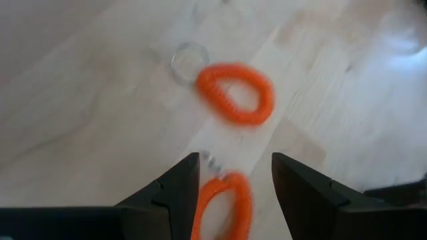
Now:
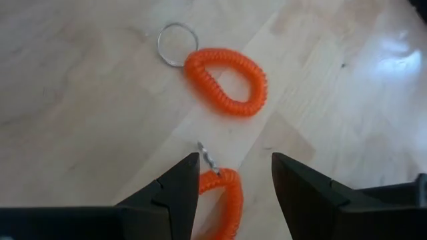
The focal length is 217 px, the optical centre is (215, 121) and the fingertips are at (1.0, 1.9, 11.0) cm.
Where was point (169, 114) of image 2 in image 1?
[185, 127]
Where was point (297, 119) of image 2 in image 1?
[306, 123]
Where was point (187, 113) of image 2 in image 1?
[201, 124]
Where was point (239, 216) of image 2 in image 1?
[251, 218]
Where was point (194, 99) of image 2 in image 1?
[207, 111]
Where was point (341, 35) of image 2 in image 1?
[346, 39]
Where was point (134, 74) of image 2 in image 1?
[152, 92]
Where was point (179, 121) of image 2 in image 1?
[195, 132]
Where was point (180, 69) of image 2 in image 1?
[193, 84]
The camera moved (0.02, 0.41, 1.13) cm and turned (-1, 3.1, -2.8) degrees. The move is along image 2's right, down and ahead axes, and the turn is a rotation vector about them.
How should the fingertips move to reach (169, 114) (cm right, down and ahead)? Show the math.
In image 1: (185, 127)
Lens distortion: small
With the camera's turn undone = (185, 127) rotated by (1, -3.1, 2.8) degrees = (173, 121)
Parallax in y = 121 − 114 = 7 px, too small to triangulate
Depth by eye ≈ 12.5 cm
Right of the camera = (x − centre x) × depth ÷ focal length = (169 − 215) × 12.5 ÷ 217 = -2.6 cm
Down from the camera = (y − centre y) × depth ÷ focal length = (114 − 121) × 12.5 ÷ 217 = -0.4 cm
Offset = (right, down, depth) − fingertips = (-2.6, -0.4, 12.5) − (1.0, 1.9, 11.0) = (-3.6, -2.3, 1.5) cm
Is that point where the fingertips would close? no
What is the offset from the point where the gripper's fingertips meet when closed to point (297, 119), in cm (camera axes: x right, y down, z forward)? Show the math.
In image 1: (306, 123)
Lens distortion: small
With the camera's turn undone = (306, 123) rotated by (1, -3.1, 2.8) degrees = (292, 123)
Parallax in x = 292 − 297 = -5 px, too small to triangulate
Depth by eye ≈ 16.6 cm
Right of the camera = (x − centre x) × depth ÷ focal length = (297 − 215) × 16.6 ÷ 217 = 6.3 cm
Down from the camera = (y − centre y) × depth ÷ focal length = (119 − 121) × 16.6 ÷ 217 = -0.2 cm
Offset = (right, down, depth) − fingertips = (6.3, -0.2, 16.6) − (1.0, 1.9, 11.0) = (5.3, -2.1, 5.6) cm
Is that point where the fingertips would close? no
